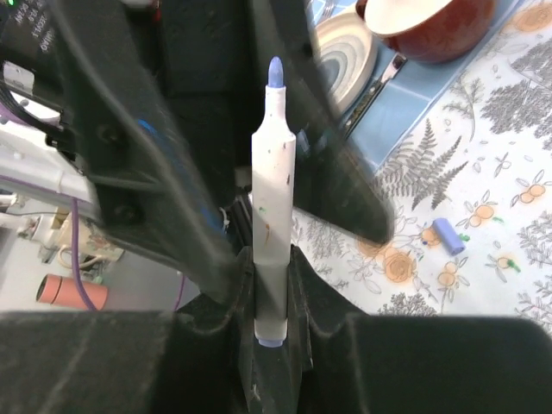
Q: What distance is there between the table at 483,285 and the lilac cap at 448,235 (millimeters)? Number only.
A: 45
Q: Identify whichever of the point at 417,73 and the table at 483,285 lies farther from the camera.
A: point at 417,73
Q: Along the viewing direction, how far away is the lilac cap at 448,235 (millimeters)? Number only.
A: 273
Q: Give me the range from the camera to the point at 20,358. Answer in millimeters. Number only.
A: 32
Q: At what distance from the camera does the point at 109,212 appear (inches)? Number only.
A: 4.8
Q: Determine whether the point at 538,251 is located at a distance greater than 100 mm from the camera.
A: yes
